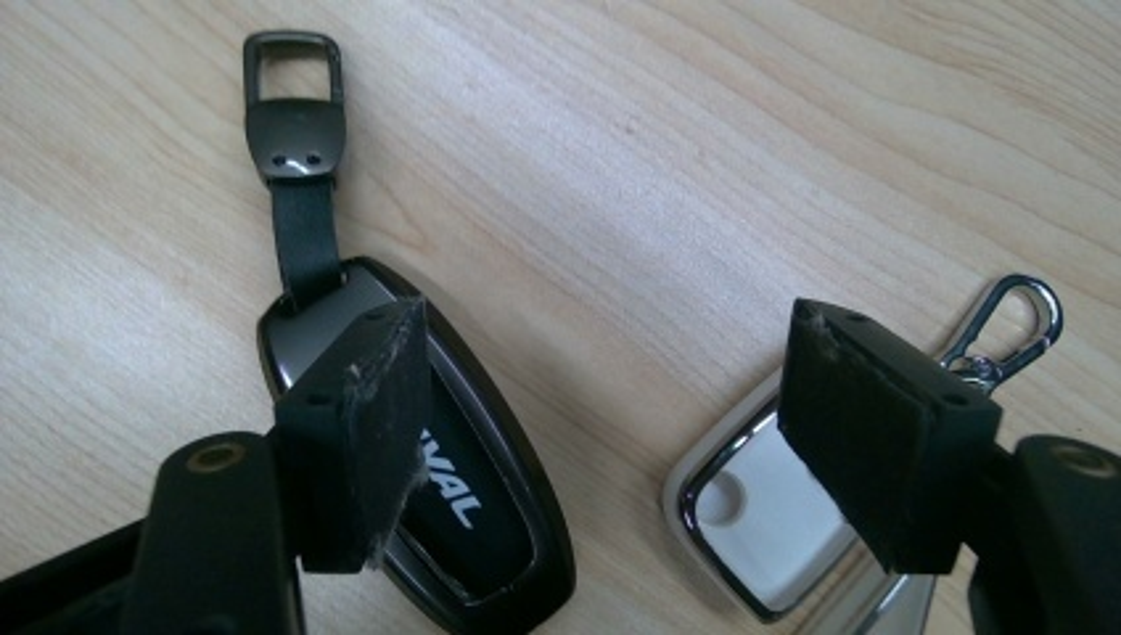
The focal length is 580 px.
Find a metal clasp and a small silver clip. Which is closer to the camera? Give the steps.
Metal clasp: pixel (294, 125), depth ≈ 12.3 cm
Small silver clip: pixel (995, 369), depth ≈ 15.1 cm
Comparison: 12.3 < 15.1
Closer to the camera: metal clasp
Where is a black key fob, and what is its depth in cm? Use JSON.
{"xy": [479, 564], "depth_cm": 12.1}
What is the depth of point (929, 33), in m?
0.163
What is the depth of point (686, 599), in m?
0.140
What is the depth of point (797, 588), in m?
0.130
